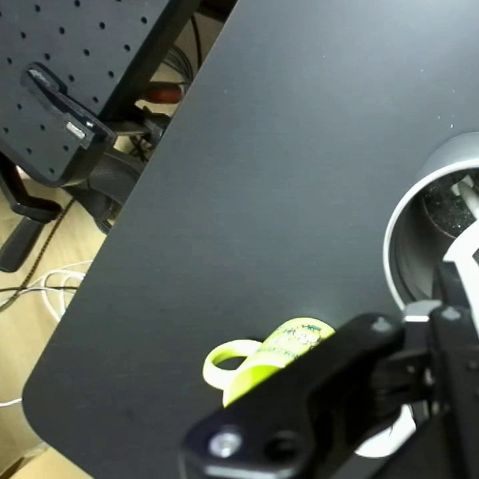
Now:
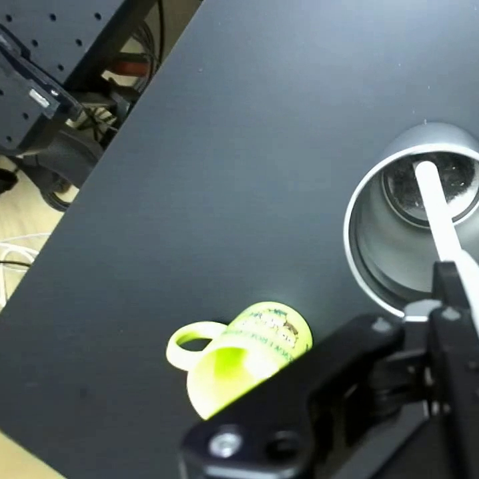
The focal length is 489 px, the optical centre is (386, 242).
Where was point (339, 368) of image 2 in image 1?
on the gripper
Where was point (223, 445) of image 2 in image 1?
on the gripper
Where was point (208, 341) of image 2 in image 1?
[243, 359]
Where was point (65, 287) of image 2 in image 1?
[108, 311]
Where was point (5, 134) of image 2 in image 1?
[48, 167]
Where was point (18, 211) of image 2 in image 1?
[75, 239]
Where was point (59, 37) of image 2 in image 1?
[93, 71]
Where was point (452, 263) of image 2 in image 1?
moved
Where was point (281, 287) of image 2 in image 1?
[320, 305]
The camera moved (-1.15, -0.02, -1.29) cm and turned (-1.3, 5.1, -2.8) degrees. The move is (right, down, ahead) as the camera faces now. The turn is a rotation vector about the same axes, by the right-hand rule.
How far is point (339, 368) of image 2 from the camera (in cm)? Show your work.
Same point in image 1: it moves with the camera, so can't triangulate
Estimated depth ≈ 10.4 cm
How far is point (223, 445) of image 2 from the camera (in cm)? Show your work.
Same point in image 1: it moves with the camera, so can't triangulate
Estimated depth ≈ 8.3 cm
